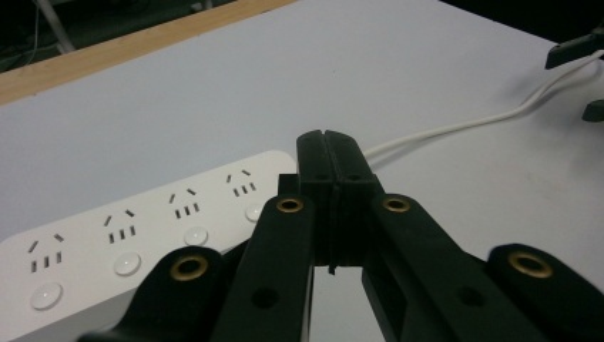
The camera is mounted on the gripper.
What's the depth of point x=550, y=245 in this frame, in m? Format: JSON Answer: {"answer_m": 0.248}
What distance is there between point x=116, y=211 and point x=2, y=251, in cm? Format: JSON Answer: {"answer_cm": 6.3}
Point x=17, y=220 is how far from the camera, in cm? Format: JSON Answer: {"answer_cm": 23.6}
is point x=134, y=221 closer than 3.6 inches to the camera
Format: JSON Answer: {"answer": false}
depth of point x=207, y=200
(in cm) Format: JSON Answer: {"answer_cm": 21.9}
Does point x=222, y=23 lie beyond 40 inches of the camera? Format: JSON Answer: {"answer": false}
